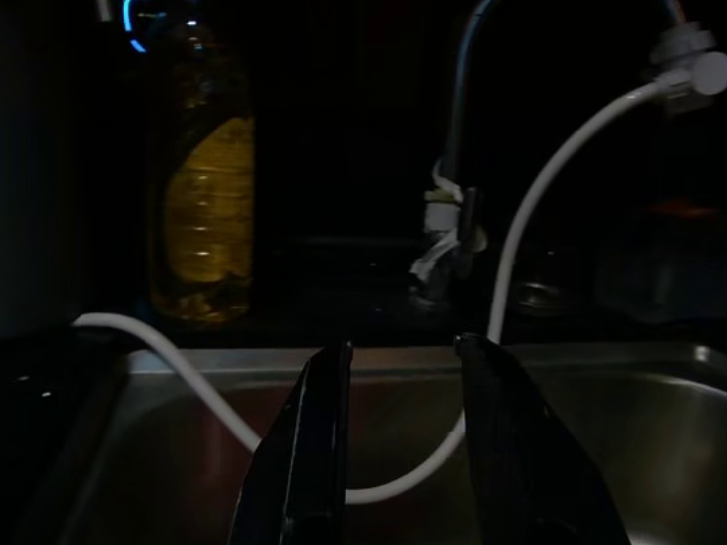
Q: How far away does the tap at (463, 77) sit from the point where this was shot? Report lengths in inches.
A: 17.5 in
Q: Find the depth of point (415, 404). Report lengths in inches.
A: 18.1 in
Q: How do point (179, 23) and point (648, 429) compare, which is closer to the camera?
A: point (179, 23)
Q: How much further away from here is point (444, 272) than point (136, 442)? Report lengths in inches.
A: 4.6 in
Q: please estimate depth for point (190, 172)
Report lengths in inches.
A: 17.0 in
